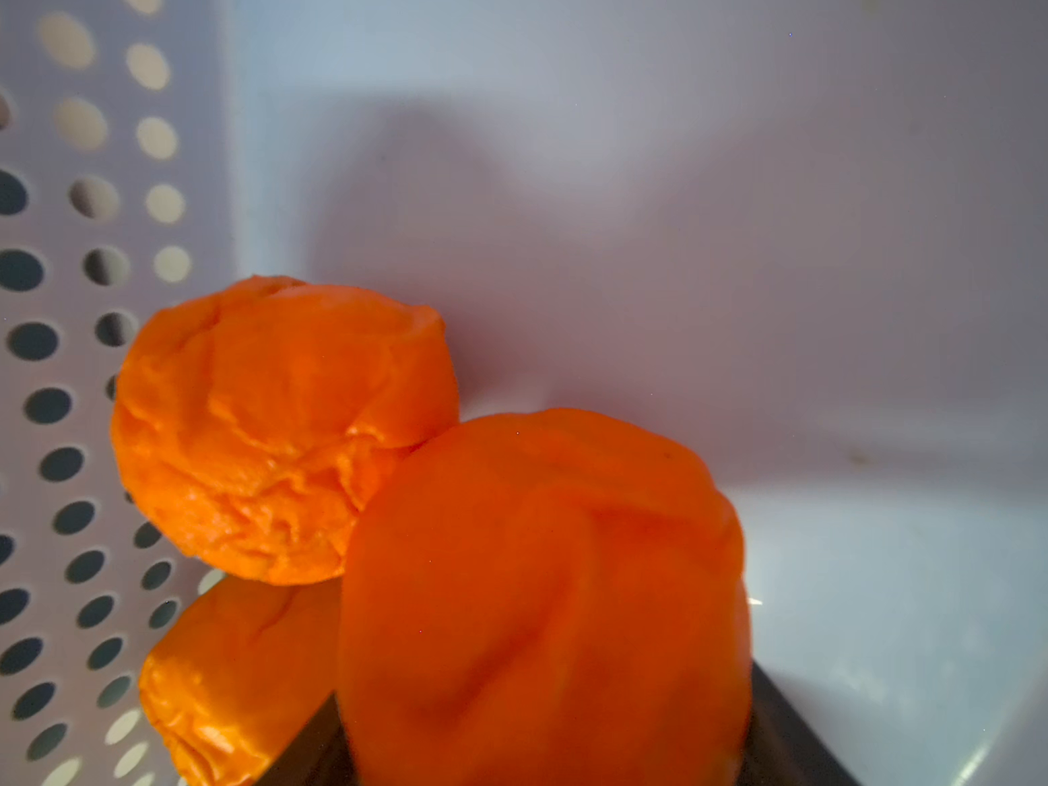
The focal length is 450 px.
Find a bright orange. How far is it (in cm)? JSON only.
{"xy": [286, 385], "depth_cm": 8.3}
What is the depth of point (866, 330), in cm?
9.8
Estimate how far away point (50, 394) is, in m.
0.10
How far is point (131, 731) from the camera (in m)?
0.15
